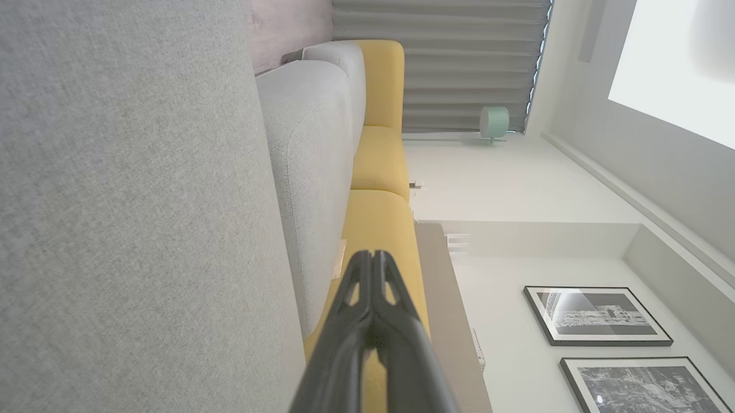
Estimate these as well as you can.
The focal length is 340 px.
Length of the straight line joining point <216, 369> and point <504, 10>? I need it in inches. My estimate is 155.4 inches.
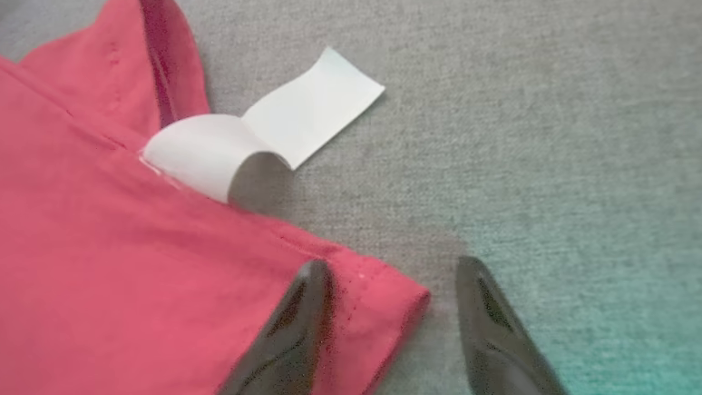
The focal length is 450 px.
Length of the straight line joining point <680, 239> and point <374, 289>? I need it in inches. My estimate is 2.5 inches.
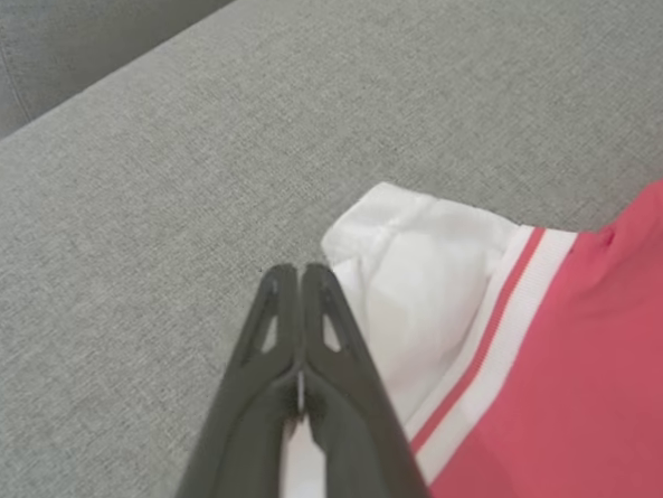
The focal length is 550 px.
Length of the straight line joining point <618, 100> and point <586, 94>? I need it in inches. My estimate is 0.5 inches.
